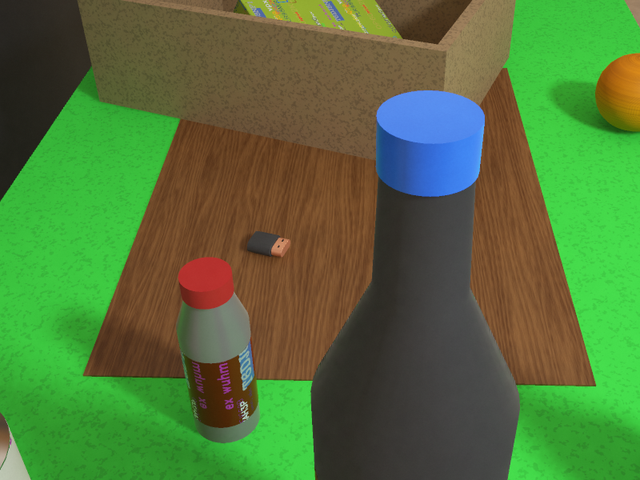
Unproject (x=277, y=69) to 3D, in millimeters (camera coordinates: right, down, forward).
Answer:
(-40, -158, 751)

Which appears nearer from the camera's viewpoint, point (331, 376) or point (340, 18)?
point (331, 376)

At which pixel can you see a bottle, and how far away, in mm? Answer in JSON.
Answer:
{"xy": [217, 352], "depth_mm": 462}

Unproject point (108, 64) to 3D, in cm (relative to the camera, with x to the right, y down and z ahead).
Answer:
(-21.8, -18.1, 83.7)

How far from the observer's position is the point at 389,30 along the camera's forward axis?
0.879 metres

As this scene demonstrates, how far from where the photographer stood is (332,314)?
60.0 cm

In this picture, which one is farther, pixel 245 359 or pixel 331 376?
pixel 245 359

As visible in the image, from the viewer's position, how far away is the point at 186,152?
786 mm

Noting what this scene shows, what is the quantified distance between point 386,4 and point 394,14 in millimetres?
14

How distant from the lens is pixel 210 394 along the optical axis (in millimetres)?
483

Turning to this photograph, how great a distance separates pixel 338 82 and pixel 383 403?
50.7cm

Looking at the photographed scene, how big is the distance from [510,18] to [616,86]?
0.573 feet

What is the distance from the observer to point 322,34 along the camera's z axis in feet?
2.328

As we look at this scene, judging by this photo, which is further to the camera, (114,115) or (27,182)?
(114,115)

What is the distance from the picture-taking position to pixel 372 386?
10.41 inches

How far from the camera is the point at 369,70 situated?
710mm

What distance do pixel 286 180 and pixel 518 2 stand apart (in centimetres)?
49.8

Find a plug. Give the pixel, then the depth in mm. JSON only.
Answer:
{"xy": [268, 244], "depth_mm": 651}

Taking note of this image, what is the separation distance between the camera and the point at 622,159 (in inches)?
29.68
